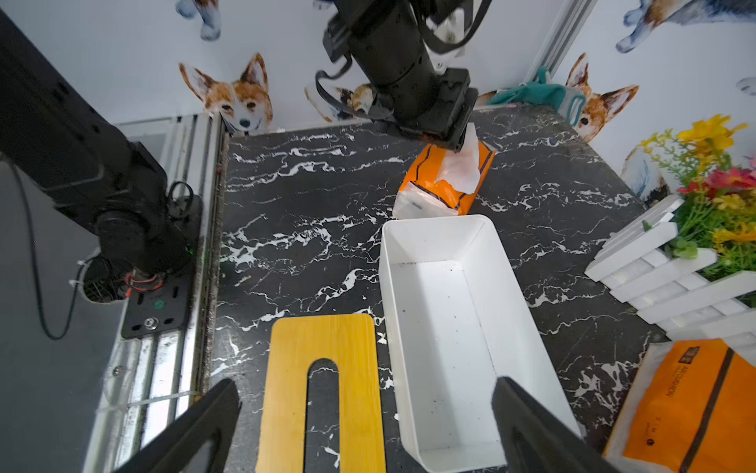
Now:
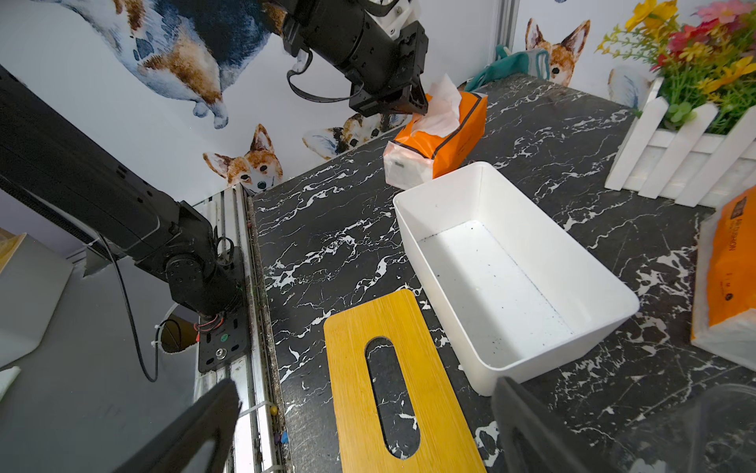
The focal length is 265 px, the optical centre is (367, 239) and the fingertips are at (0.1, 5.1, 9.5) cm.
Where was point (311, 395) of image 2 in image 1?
[241, 399]
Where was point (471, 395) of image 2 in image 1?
[398, 449]
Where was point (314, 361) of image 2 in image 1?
[252, 363]
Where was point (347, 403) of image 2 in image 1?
[276, 421]
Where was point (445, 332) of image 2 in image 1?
[393, 374]
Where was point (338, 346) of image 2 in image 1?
[282, 356]
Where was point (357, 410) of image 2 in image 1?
[284, 431]
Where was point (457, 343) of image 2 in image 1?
[401, 390]
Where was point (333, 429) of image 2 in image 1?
[255, 443]
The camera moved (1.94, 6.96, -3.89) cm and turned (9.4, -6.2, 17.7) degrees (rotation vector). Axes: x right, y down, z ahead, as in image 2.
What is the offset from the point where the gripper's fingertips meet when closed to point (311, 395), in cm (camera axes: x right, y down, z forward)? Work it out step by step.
Match in image 1: (241, 399)
Lens distortion: small
Without the rotation = (241, 399) rotated by (-9.4, 6.2, -17.7) degrees = (326, 488)
Shift in y = 488 - 395 = 93 px
Pixels from centre = 488 - 239 = 249 px
Depth = (focal length · move down - pixels from centre · move ahead) / shift = (265 · 6.96 - 249 · (-3.89)) / 93 = (1844.4 - (-968.61)) / 93 = 2813.01 / 93 = 30.2 cm
Right of the camera ≈ -6.4 cm
Down from the camera ≈ 16.5 cm
From the fingertips = (right, down, depth) - fingertips = (-6.4, 16.5, 30.2) - (0.1, 5.1, 9.5) = (-6.5, 11.4, 20.7) cm
Would closing now pinch that exact spot? no
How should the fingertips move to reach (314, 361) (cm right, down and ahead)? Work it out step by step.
Match in image 1: (252, 363)
Lens distortion: small
Without the rotation = (252, 363) rotated by (-9.4, 6.2, -17.7) degrees = (326, 443)
Shift in y = 443 - 361 = 82 px
Pixels from centre = 443 - 239 = 204 px
Depth = (focal length · move down - pixels from centre · move ahead) / shift = (265 · 6.96 - 204 · (-3.89)) / 82 = (1844.4 - (-793.56)) / 82 = 2637.96 / 82 = 32.2 cm
Right of the camera ≈ -6.4 cm
Down from the camera ≈ 13.8 cm
From the fingertips = (right, down, depth) - fingertips = (-6.4, 13.8, 32.2) - (0.1, 5.1, 9.5) = (-6.5, 8.7, 22.7) cm
Would closing now pinch that exact spot? no
